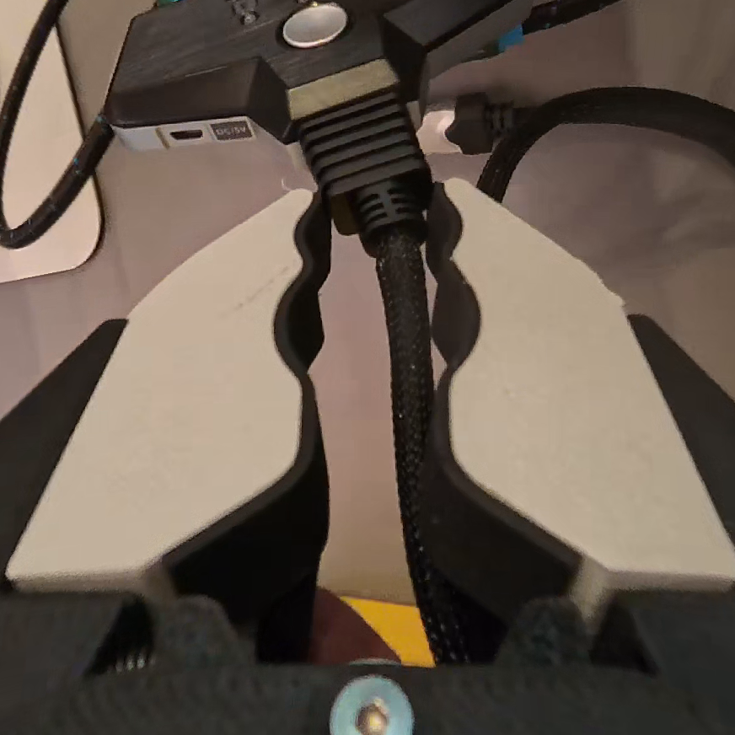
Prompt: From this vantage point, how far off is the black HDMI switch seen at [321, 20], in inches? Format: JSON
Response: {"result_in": 5.3}

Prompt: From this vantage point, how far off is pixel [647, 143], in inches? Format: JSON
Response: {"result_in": 9.1}

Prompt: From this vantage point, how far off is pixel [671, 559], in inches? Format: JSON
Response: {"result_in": 2.7}

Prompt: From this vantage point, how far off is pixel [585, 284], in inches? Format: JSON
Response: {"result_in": 3.9}

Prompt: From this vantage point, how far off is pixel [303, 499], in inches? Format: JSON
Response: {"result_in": 2.9}

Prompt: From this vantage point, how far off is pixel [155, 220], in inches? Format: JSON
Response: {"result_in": 12.8}

